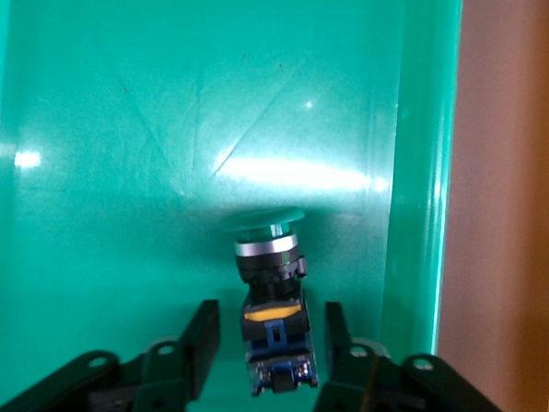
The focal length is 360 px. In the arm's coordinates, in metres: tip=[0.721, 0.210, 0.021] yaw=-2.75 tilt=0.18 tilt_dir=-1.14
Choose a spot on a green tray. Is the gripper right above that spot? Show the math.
Green tray: pixel (175, 100)
Where the gripper would land: (273, 322)
Offset right in the image ≈ -0.052 m
Offset up in the image ≈ 0.110 m
Image right, in the arm's axes = (cos(yaw), sin(yaw)) = (cos(-2.75), sin(-2.75)) = (-0.924, -0.382)
Image up, in the arm's axes = (-sin(yaw), cos(yaw)) = (0.382, -0.924)
Move = offset right * image right + offset up * image up = -0.052 * (-0.924, -0.382) + 0.110 * (0.382, -0.924) = (0.090, -0.082) m
Goal = tip + move = (0.721, 0.210) + (0.090, -0.082) = (0.811, 0.128) m
Distance to move = sqrt(0.090^2 + (-0.082)^2) = 0.122 m
Lined up (within 0.02 m)? 0.122 >= 0.02, so no
